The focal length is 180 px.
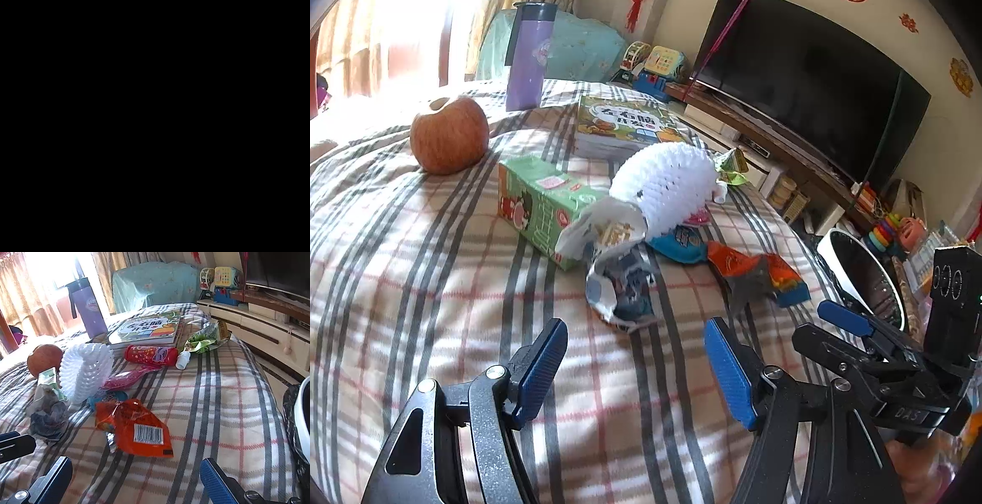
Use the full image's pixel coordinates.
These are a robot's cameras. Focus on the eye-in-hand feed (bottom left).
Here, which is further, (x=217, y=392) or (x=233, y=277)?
(x=233, y=277)

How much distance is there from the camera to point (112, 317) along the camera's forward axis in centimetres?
62.8

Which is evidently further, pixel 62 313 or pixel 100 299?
pixel 62 313

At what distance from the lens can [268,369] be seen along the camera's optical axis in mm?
1001

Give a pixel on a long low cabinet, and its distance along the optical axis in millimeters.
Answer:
(271, 334), 923 millimeters

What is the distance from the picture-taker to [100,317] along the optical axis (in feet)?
1.567

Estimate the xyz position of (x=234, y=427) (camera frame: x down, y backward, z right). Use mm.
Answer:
(44, -155, 79)

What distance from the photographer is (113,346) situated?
1.102 ft

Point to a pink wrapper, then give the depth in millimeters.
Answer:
(129, 378), 215 millimeters

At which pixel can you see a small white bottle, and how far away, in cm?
[182,362], 25.5 cm

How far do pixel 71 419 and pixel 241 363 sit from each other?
0.247 m

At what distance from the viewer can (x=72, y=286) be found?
404 mm

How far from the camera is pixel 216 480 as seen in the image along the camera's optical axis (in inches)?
3.15

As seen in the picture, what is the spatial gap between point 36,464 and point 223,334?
34.0 centimetres

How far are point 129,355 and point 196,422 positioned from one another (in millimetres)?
178

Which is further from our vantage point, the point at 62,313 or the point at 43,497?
the point at 62,313

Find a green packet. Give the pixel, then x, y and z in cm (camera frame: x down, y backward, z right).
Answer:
(205, 339), at (-6.2, -26.8, 8.1)

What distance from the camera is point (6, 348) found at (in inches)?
72.93

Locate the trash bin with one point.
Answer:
(309, 431)

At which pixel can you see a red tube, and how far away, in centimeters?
(151, 354), 27.1 centimeters

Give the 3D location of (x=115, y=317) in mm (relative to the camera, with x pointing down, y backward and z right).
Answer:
(-228, -618, -139)

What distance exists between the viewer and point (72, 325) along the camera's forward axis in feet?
10.994

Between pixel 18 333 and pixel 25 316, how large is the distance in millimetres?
601
